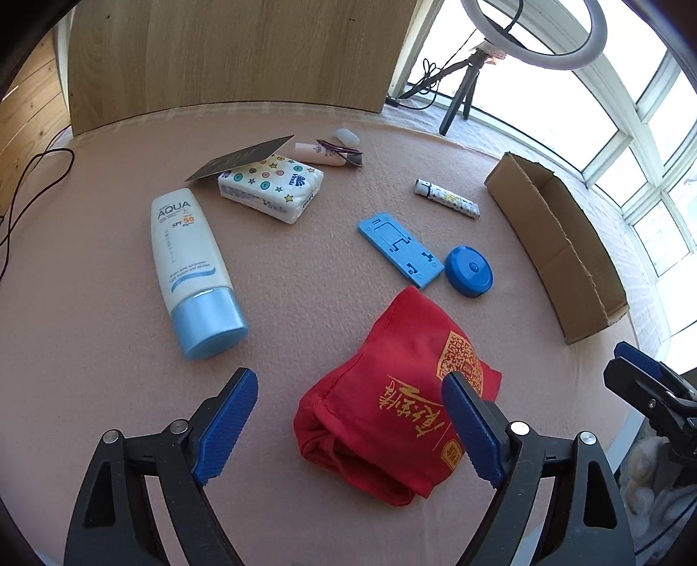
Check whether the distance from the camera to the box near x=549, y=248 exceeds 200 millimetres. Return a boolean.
true
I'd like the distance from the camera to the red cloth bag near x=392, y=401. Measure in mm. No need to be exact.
approx. 124 millimetres
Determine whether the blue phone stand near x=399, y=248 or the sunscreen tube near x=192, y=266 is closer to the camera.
the sunscreen tube
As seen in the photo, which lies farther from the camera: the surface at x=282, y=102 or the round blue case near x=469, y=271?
the surface at x=282, y=102
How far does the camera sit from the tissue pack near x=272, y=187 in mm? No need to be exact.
approx. 190 millimetres
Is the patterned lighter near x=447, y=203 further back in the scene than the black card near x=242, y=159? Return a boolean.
true
